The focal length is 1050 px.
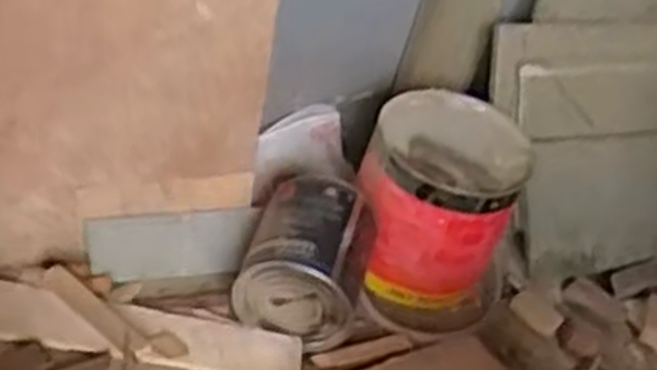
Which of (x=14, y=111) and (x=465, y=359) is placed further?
(x=465, y=359)

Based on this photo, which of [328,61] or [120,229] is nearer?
[120,229]

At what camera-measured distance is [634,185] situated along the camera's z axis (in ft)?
3.981

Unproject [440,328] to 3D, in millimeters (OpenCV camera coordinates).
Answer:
(108, 141, 1049)

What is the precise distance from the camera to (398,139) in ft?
3.359

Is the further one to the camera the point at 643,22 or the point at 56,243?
the point at 643,22

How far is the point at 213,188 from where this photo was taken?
1.027 m

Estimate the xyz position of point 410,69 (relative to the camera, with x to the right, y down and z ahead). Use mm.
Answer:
(87, -125, 1160)

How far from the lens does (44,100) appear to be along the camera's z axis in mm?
917

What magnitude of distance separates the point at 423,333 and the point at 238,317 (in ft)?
0.611

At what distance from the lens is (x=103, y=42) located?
920 mm

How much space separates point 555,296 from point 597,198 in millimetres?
142

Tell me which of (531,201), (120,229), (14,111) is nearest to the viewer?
(14,111)

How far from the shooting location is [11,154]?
36.41 inches

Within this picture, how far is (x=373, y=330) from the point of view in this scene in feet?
3.322

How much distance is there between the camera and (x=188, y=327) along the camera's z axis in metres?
0.953

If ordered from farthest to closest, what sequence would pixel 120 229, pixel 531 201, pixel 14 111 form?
pixel 531 201
pixel 120 229
pixel 14 111

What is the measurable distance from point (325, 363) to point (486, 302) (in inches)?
7.72

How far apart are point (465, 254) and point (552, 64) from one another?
0.236m

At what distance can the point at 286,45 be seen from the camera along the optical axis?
117.6 centimetres

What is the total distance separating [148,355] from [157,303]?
0.075 meters

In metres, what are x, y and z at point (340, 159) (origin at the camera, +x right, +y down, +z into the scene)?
(0.013, -0.029, 1.192)

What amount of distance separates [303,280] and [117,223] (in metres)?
0.197
